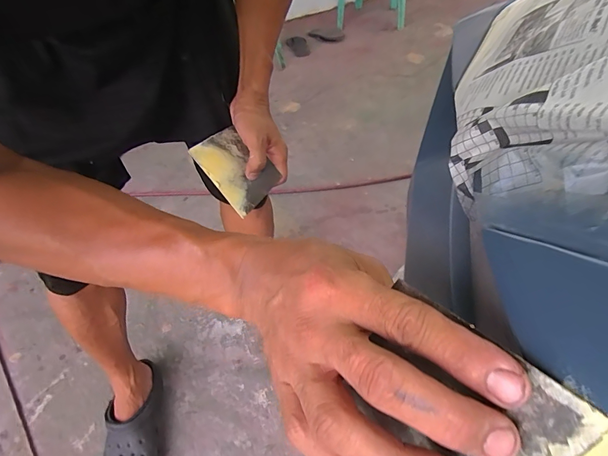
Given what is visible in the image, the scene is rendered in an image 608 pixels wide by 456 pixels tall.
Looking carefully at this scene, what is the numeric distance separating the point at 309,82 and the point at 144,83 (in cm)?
158.8

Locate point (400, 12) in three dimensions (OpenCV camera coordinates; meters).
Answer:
(0.614, -1.371, 2.341)

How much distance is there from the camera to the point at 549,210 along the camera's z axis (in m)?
0.186

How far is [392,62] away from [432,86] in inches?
12.47

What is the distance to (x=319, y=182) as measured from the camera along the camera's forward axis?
4.501 feet

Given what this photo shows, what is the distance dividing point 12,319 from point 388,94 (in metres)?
1.742

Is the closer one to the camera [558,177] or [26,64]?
[558,177]

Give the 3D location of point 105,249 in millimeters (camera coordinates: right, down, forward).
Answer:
(-134, 15, 249)

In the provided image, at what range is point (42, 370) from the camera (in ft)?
2.968

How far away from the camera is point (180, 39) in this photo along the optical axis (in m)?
0.507

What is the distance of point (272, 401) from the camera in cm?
82.6

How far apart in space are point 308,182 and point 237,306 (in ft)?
3.785

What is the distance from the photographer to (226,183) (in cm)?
53.3

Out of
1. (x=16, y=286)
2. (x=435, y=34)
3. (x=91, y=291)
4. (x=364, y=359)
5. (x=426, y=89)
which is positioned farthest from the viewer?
(x=435, y=34)

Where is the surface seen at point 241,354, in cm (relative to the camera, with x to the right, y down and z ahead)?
(-15.2, 31.0, 90.1)

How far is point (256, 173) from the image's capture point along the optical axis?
53.0 cm

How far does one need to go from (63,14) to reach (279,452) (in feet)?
2.686

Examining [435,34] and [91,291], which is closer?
[91,291]

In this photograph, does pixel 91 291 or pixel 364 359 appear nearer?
pixel 364 359

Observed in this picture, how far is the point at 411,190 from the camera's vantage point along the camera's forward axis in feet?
1.678

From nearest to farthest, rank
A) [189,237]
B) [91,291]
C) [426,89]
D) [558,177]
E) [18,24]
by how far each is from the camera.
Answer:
[558,177] → [189,237] → [18,24] → [91,291] → [426,89]

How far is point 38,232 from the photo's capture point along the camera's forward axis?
244 mm

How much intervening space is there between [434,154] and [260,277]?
1.111 feet
